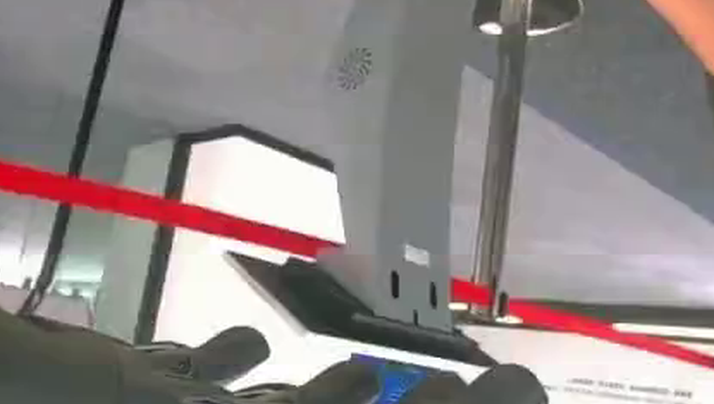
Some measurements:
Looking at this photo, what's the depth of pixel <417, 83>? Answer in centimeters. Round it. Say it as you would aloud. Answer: one hundred forty-one centimetres
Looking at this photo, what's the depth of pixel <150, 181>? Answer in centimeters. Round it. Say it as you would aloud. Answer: four hundred seven centimetres
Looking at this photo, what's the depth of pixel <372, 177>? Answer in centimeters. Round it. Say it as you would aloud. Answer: one hundred thirty-four centimetres
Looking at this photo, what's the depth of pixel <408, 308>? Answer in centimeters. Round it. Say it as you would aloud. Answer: one hundred thirty-one centimetres
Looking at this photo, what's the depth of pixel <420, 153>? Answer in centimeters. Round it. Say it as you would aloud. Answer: one hundred forty centimetres
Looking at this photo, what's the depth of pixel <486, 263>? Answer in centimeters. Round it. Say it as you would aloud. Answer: one hundred ninety centimetres
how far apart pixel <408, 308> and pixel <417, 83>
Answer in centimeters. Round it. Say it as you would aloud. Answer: forty-three centimetres
